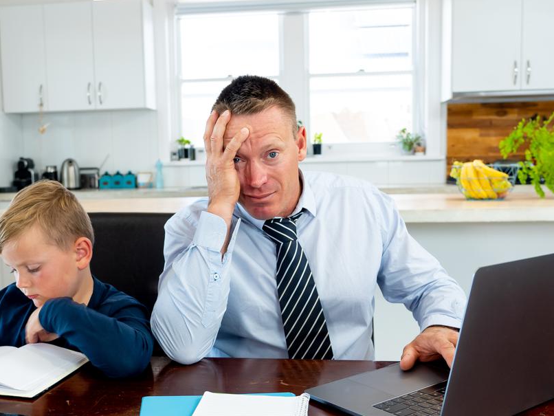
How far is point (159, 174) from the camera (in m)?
5.00
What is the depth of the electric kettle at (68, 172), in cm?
495.3
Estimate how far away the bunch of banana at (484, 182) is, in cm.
256.4
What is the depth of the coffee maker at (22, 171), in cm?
499.2
